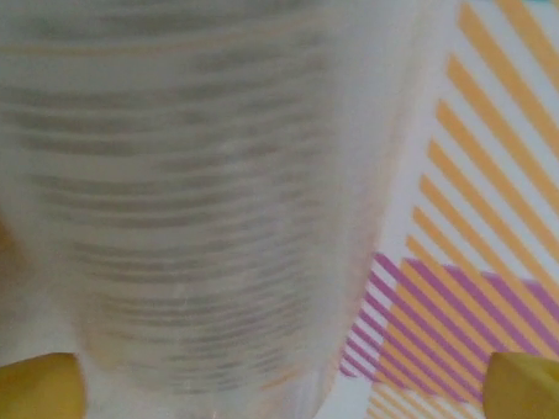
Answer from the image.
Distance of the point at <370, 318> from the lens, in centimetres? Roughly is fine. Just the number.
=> 19
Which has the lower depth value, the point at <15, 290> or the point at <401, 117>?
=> point at <15, 290>
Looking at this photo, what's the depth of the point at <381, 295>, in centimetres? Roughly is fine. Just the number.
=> 18
